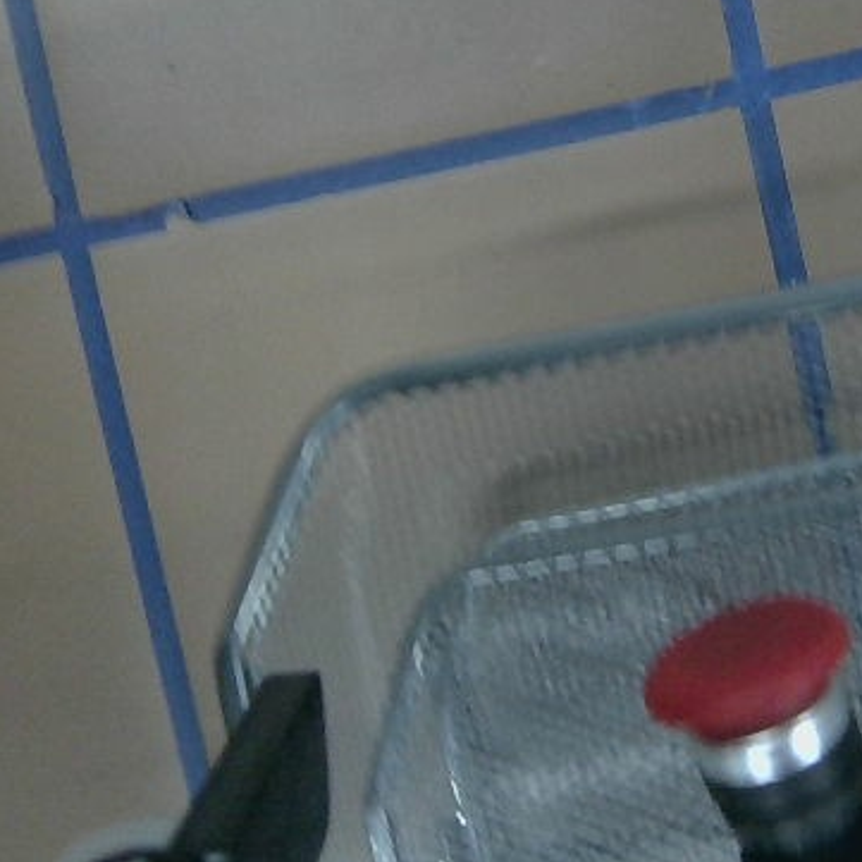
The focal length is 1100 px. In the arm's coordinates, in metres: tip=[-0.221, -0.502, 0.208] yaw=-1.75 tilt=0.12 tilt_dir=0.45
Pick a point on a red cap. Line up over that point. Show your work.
Red cap: pixel (762, 662)
Where the gripper would land: (654, 466)
Gap right in the image ≈ 0.021 m
Gap up in the image ≈ -0.015 m
Image right, in the arm's axes = (cos(yaw), sin(yaw)) = (cos(-1.75), sin(-1.75)) = (-0.178, -0.984)
Image up, in the arm's axes = (-sin(yaw), cos(yaw)) = (0.984, -0.178)
Move = gap right · image right + gap up · image up = 0.021 · (-0.178, -0.984) + (-0.015) · (0.984, -0.178) = (-0.018, -0.018) m
Goal = tip + move = (-0.221, -0.502) + (-0.018, -0.018) = (-0.239, -0.520) m
Length of the move = √((-0.018)² + (-0.018)²) = 0.025 m
Lined up to begin with (within 0.02 m)? 0.025 ≥ 0.02, so no
